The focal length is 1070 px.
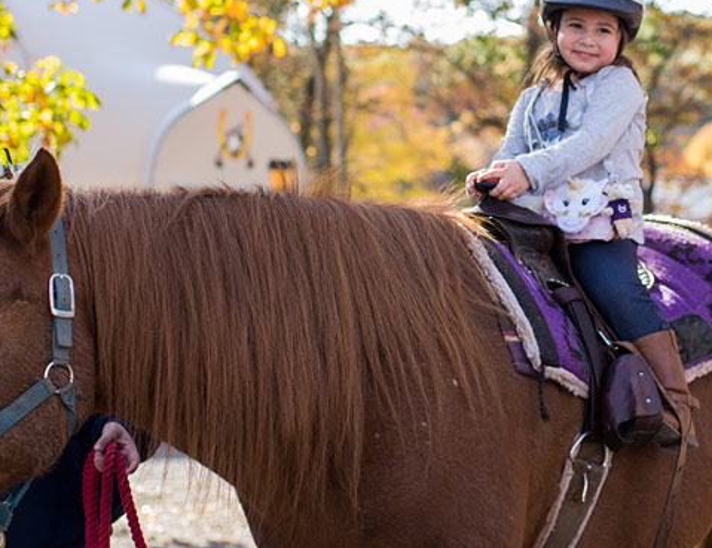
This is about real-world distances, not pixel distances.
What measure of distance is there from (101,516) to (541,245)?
1337mm

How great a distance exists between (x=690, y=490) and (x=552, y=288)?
779 millimetres

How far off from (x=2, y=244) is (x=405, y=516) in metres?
1.01

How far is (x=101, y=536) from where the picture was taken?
2423 mm

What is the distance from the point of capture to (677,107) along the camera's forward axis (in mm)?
16200

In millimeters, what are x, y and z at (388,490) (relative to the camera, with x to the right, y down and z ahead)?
(71, 472, 2312)

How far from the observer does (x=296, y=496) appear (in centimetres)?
230

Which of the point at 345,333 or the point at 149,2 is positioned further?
the point at 149,2

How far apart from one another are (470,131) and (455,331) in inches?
618

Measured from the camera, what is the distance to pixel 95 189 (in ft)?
7.55

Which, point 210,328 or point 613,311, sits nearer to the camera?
point 210,328

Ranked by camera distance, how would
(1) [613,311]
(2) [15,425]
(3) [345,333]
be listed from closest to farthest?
(2) [15,425] → (3) [345,333] → (1) [613,311]

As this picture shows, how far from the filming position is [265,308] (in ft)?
7.49

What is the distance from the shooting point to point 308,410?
2.26 m

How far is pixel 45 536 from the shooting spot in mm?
2539

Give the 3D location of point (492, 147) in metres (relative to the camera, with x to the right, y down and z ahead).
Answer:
(2.77, -2.56, 21.99)

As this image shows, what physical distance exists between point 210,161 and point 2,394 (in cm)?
1284

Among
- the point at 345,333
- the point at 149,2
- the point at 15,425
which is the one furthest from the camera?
the point at 149,2

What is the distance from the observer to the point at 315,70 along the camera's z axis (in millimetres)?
20126

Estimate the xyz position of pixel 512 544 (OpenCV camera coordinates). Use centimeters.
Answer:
(36, 62, 243)

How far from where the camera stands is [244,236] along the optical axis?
2337mm

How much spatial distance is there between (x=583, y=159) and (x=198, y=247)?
110cm

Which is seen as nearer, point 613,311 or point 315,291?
point 315,291
